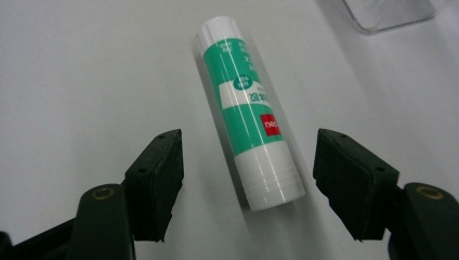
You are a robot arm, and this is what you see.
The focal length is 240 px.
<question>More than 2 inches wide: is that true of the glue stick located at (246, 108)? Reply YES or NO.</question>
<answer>NO</answer>
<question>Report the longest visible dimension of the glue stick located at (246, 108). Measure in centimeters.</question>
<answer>Probably 9.5 centimeters.</answer>
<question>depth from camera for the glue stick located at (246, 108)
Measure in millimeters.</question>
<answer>106 millimeters.</answer>
